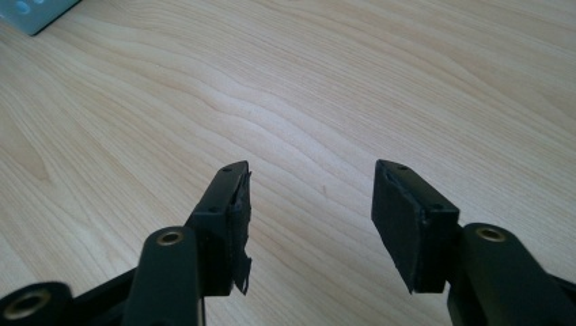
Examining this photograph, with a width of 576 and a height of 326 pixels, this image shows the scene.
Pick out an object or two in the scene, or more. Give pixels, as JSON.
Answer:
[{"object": "basket", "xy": [34, 12]}]

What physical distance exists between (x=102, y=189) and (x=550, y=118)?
286mm

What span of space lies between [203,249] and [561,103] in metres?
0.235

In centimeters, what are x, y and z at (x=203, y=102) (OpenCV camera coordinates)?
(-6.0, -4.4, 21.1)

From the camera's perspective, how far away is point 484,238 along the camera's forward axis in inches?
2.64

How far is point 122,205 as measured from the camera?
0.595ft

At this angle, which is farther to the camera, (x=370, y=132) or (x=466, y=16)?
(x=466, y=16)

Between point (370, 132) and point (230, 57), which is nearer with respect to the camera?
point (370, 132)

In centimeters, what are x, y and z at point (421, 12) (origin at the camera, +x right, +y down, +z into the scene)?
(10.7, -12.0, 23.2)

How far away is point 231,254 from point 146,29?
0.250 m

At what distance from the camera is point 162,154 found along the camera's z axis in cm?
19.5

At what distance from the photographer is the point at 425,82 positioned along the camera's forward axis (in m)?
0.203

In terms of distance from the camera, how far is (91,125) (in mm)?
211

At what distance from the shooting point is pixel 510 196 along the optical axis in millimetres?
164

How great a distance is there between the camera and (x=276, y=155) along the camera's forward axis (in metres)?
0.188

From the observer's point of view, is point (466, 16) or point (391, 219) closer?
point (391, 219)

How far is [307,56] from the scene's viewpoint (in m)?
0.222

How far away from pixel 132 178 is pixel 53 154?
0.066 m
